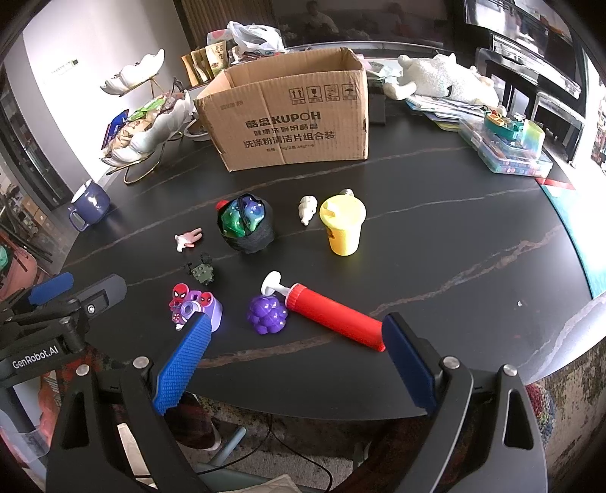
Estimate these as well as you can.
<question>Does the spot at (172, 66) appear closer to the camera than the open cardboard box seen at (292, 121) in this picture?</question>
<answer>no</answer>
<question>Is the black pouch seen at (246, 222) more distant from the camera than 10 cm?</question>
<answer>yes</answer>
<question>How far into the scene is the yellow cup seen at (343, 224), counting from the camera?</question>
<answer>Somewhere near 20.2 cm.</answer>
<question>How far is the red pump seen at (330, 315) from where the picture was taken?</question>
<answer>About 19.4 cm.</answer>
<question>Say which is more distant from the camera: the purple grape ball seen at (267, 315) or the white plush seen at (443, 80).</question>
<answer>I'd go with the white plush.</answer>
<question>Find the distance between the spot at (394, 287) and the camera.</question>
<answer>About 21.7 cm.</answer>
